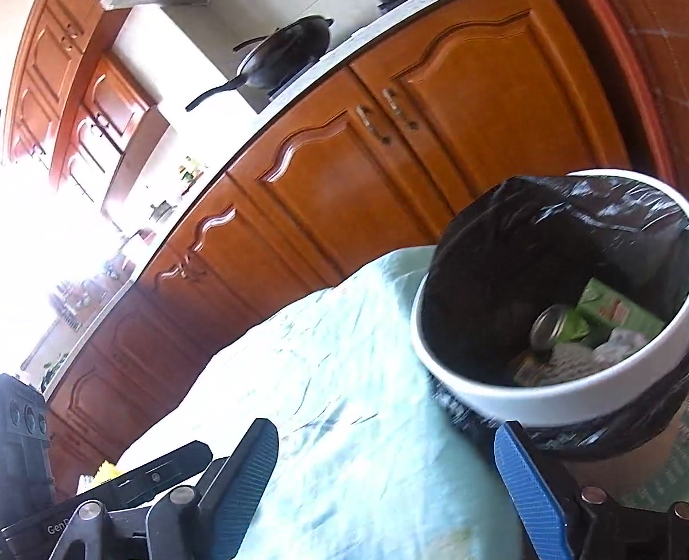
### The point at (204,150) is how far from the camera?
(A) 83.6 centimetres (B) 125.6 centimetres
B

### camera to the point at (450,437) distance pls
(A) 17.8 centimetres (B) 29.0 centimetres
A

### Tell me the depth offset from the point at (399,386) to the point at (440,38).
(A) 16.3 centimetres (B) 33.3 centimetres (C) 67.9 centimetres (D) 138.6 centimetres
B

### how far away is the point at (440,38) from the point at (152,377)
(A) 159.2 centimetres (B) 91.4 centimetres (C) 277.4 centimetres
A

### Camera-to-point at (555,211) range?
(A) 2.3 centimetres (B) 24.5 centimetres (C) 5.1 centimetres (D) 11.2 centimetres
B

